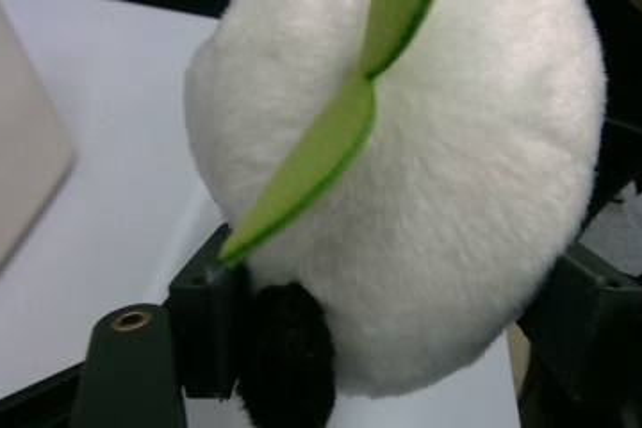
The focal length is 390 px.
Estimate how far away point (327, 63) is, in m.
0.07
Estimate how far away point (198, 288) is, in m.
0.07
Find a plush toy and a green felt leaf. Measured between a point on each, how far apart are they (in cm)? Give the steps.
Plush toy: at (395, 116), depth ≈ 6.4 cm
Green felt leaf: at (327, 148), depth ≈ 6.2 cm
Offset in the image plane ≈ 1.3 cm
Depth offset = 6.4 − 6.2 = 0.2 cm
Distance = √(offset in the image plane² + depth offset²) = √(1.3² + 0.2²) = 1.3 cm
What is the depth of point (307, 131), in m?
0.07
